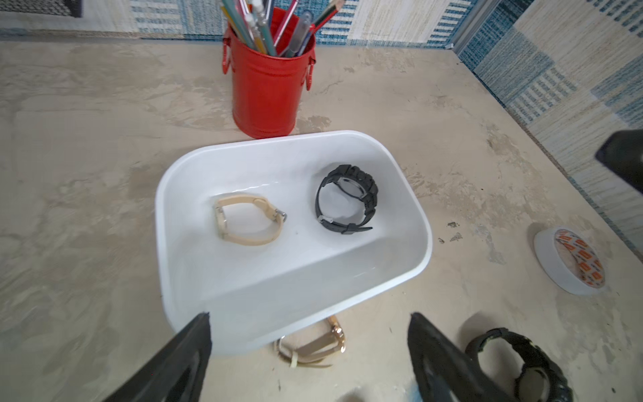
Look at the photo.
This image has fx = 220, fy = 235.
Question: Where in the image do you see the storage box, and how far from the camera (in mm)?
Answer: (278, 278), 229 mm

Question: Along the viewing direction, how far away is the point at (520, 115)?
Answer: 526 mm

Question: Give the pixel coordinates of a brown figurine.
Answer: Can't see any brown figurine

Question: Estimate the distance from the camera to the beige watch at (220, 223).
Answer: 230 mm

